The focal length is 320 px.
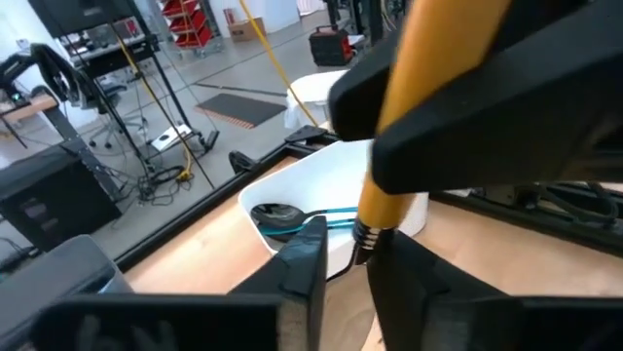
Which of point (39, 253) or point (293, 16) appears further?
point (293, 16)

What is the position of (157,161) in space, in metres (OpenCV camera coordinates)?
(-1.363, -0.147, 2.730)

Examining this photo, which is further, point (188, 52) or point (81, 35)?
point (188, 52)

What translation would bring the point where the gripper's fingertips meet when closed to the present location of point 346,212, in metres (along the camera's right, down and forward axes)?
(0.028, 0.021, 0.271)

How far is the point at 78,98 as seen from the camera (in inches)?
120.80

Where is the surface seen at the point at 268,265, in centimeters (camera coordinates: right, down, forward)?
(-1.0, 1.9, 6.9)

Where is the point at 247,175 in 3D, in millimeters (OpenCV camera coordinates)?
(-113, -6, 538)

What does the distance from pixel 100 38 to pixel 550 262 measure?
279.8cm

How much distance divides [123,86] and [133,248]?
11.090 ft

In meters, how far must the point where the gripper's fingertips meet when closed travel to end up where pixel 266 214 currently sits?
0.276

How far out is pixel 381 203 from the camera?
71 mm

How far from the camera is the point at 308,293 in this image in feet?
0.191

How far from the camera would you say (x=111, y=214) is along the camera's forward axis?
2.175 m

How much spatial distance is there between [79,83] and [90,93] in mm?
119

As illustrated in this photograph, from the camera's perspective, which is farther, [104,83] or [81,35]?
[104,83]

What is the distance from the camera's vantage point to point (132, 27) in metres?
2.254

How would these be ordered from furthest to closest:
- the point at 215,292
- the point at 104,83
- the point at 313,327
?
the point at 104,83, the point at 215,292, the point at 313,327

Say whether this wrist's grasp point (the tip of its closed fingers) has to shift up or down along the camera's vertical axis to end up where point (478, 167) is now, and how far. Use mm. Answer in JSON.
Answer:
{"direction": "up", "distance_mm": 21}

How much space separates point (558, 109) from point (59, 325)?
72mm

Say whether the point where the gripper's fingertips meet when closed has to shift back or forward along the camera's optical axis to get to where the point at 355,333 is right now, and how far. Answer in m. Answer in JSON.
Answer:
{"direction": "forward", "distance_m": 0.176}

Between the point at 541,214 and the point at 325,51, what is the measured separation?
366.6 cm

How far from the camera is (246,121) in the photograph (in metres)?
3.053

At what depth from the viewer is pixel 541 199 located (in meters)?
0.331

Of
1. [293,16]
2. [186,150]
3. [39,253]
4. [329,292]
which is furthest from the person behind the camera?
[293,16]

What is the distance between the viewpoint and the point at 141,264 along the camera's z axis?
1.437 feet

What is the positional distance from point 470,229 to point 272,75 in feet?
12.683

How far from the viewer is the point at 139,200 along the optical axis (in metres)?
2.329
